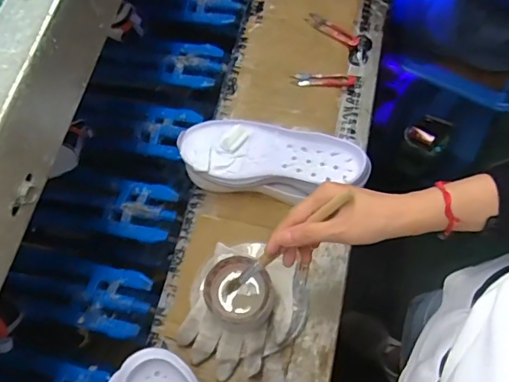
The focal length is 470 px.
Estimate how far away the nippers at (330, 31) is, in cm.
78.6
